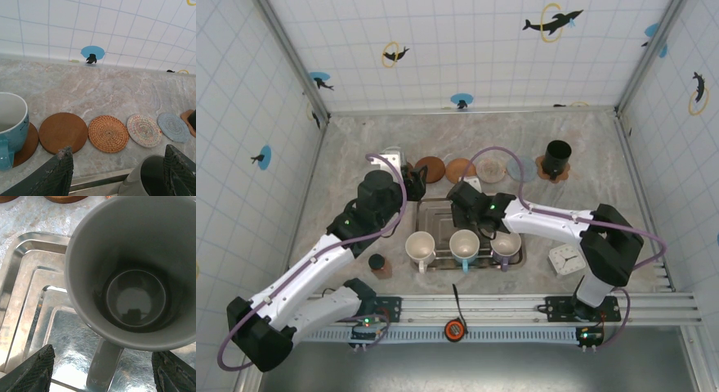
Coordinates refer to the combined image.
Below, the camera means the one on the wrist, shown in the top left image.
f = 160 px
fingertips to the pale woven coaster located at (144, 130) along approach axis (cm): 28.7
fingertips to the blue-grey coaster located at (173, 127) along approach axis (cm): 32.5
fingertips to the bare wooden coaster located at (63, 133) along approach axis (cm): 21.7
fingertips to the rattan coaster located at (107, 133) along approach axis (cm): 25.1
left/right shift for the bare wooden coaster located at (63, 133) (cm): left by 12.4
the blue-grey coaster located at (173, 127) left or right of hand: right
